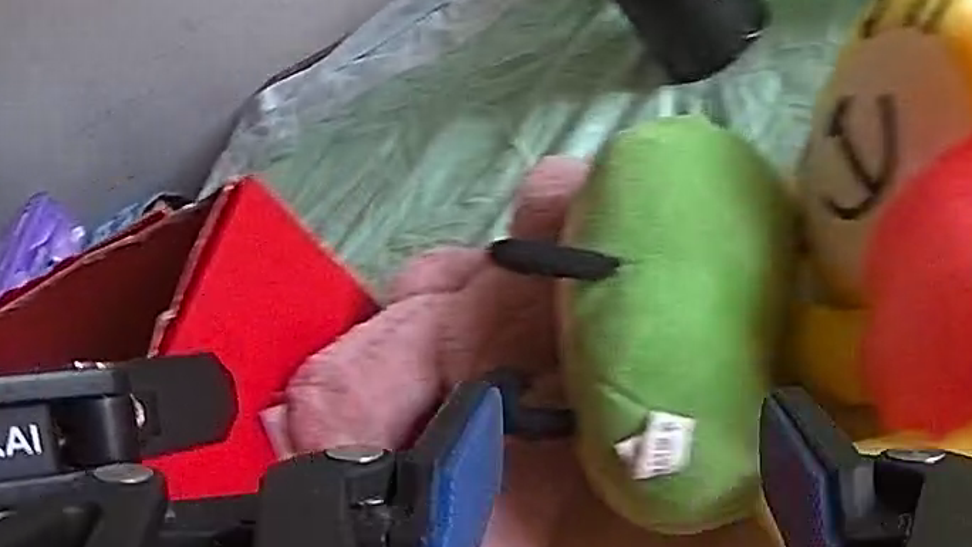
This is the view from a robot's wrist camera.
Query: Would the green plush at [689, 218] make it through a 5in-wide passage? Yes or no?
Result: Yes.
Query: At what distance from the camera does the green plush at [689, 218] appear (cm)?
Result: Roughly 29.6cm.
